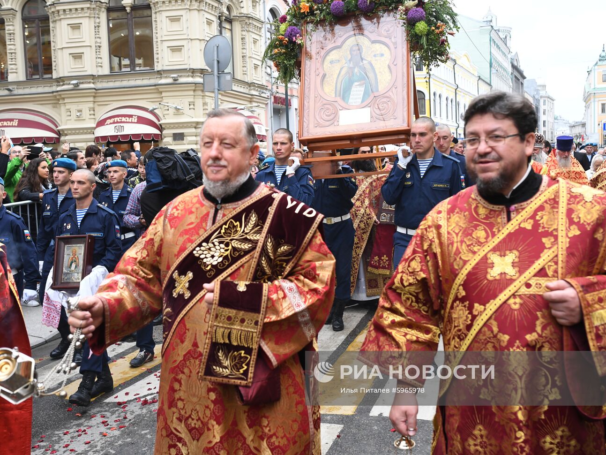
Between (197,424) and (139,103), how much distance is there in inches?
913

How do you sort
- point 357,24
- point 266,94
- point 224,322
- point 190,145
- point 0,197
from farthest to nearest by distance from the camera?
point 266,94 → point 190,145 → point 0,197 → point 357,24 → point 224,322

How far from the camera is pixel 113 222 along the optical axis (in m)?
6.14

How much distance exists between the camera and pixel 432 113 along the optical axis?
56959 mm

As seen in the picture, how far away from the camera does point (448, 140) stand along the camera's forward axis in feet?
26.6

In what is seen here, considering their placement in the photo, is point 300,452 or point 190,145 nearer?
point 300,452

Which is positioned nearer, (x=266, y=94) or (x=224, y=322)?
(x=224, y=322)

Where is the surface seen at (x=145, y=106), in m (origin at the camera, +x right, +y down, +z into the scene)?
(-6.19, -4.76, 24.44)

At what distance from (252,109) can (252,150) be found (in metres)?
25.2

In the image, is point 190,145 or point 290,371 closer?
point 290,371

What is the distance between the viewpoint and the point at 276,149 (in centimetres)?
734

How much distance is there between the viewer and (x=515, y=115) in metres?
2.51

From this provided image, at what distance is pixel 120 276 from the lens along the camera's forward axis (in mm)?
3079

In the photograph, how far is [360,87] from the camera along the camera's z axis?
5475 millimetres

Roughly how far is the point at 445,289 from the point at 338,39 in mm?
3601

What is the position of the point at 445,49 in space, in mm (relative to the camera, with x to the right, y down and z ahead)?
(1326, -1651, 5757)

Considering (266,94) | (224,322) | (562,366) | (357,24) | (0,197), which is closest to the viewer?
(562,366)

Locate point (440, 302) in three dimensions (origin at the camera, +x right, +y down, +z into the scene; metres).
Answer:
(0.60, 0.33, 2.70)

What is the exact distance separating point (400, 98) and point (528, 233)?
310 centimetres

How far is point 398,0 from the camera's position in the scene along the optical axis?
18.0ft

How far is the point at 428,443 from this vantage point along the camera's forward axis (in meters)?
4.22

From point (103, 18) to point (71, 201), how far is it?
1992cm

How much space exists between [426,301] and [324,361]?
3647 millimetres
